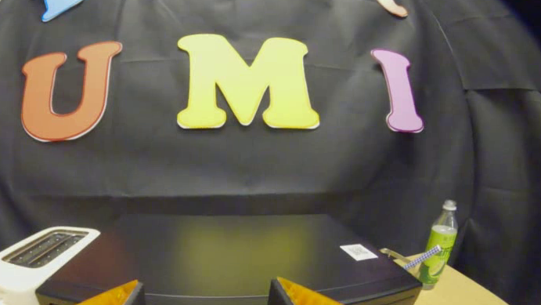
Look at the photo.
- Identify the one closer to the camera: the white slot toaster at (34, 269) or the spot at (191, 92).
- the white slot toaster at (34, 269)
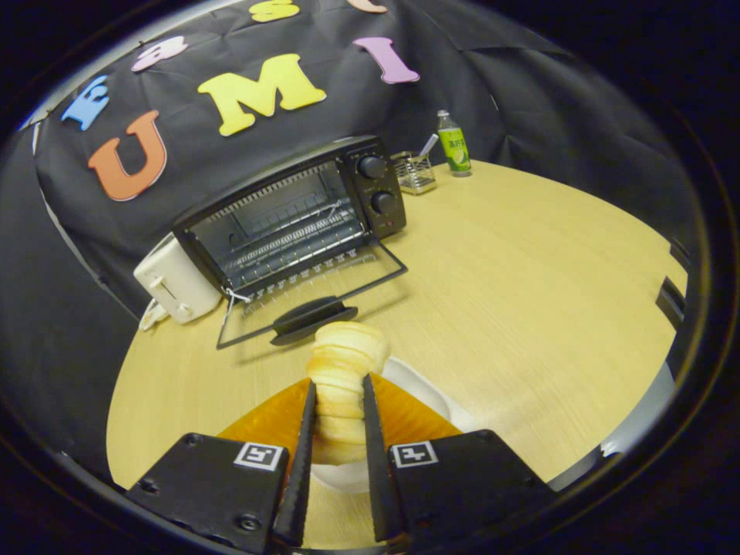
- Identify the one closer to the camera: the white plate at (435, 393) or the white toaster at (176, 281).
- the white plate
